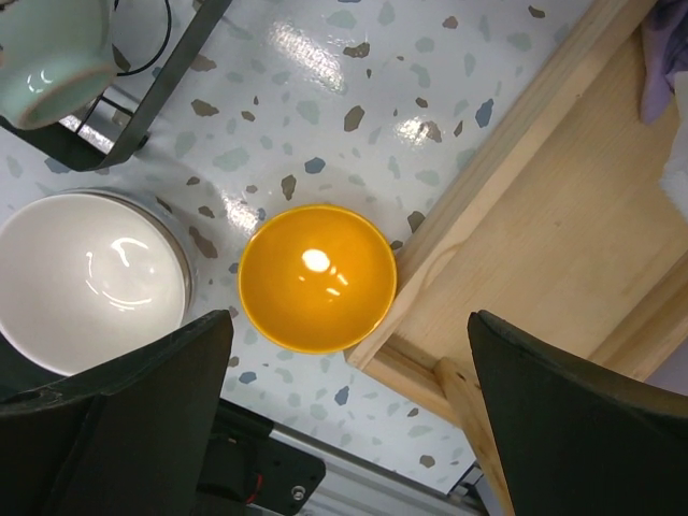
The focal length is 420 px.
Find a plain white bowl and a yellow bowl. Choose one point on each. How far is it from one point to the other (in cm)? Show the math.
Plain white bowl: at (94, 276), depth ~ 30.3 cm
Yellow bowl: at (318, 268), depth ~ 32.9 cm
Difference in the image plane ~ 16.1 cm
Depth difference = 32.9 - 30.3 = 2.6 cm
Distance = sqrt(difference in the image plane**2 + depth difference**2) = sqrt(16.1**2 + 2.6**2) = 16.3 cm
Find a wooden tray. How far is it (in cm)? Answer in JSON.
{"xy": [557, 235], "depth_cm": 36.2}
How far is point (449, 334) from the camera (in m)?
0.382
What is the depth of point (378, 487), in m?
0.436
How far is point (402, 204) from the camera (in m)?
0.344
